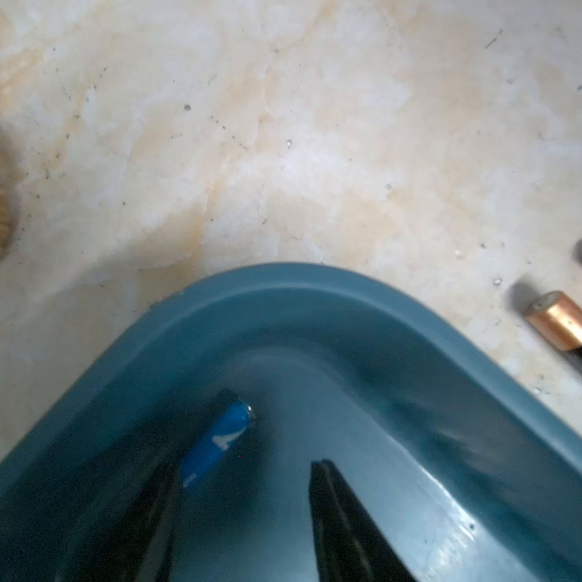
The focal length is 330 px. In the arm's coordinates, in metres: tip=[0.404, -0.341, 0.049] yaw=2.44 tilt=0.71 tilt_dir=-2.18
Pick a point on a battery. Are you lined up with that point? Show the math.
Battery: at (557, 318)
Spot straight below the gripper: (260, 454)
Gap right in the image ≈ 0.108 m
Gap up in the image ≈ 0.046 m
Image right, in the arm's axes = (cos(yaw), sin(yaw)) = (cos(2.44), sin(2.44)) = (-0.764, 0.645)
Image up, in the arm's axes = (-sin(yaw), cos(yaw)) = (-0.645, -0.764)
Move = gap right · image right + gap up · image up = 0.108 · (-0.764, 0.645) + 0.046 · (-0.645, -0.764) = (-0.112, 0.035) m
Target = tip + move = (0.404, -0.341) + (-0.112, 0.035) = (0.292, -0.306) m
Length of the move = √((-0.112)² + 0.035²) = 0.117 m
Lined up (within 0.02 m)? 0.117 ≥ 0.02, so no
